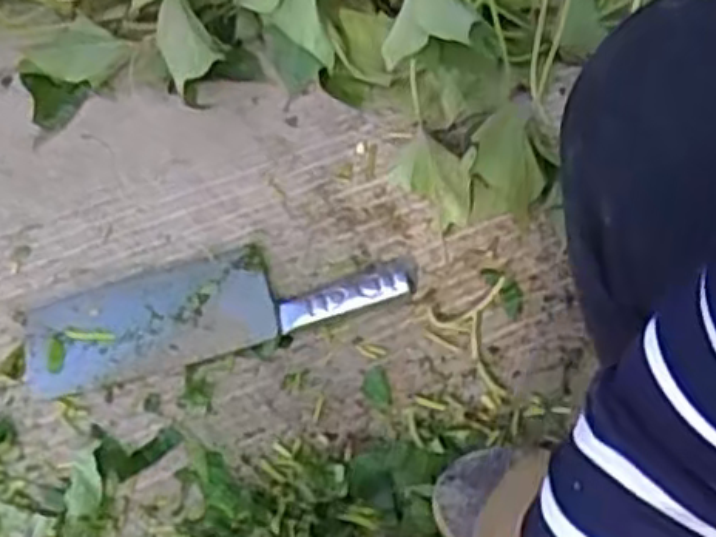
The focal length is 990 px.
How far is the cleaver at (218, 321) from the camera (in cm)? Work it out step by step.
Edge pixels: (24, 360), (410, 261)
Real span ~ 32.6 cm
Apparent span = sqrt((410 - 24)**2 + (360 - 261)**2) = 398 px
Distance = focal length * real span / apparent span = 990 * 32.6 / 398 = 81.1 cm
